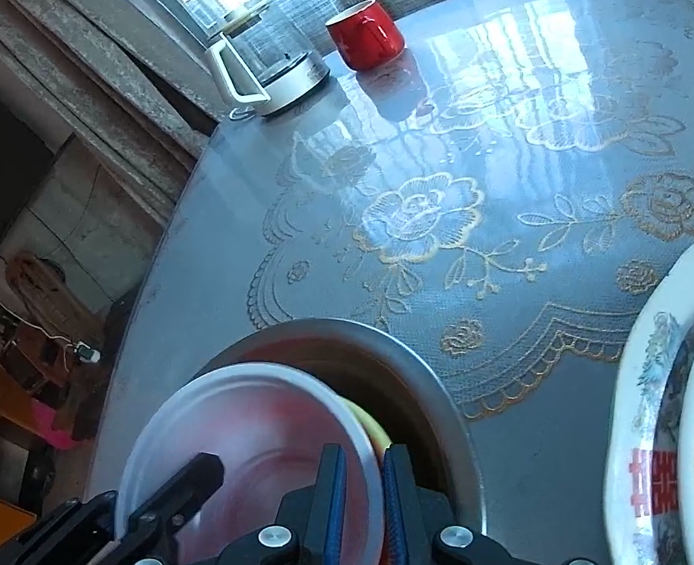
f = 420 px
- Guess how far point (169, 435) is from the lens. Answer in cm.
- Depth: 15.3 cm.
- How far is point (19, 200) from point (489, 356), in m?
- Somewhere around 1.683 m.
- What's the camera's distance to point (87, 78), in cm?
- 86.5 cm or so.
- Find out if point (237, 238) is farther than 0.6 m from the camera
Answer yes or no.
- no
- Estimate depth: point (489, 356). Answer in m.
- About 0.180 m from the camera.
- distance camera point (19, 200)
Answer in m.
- Around 1.186 m.
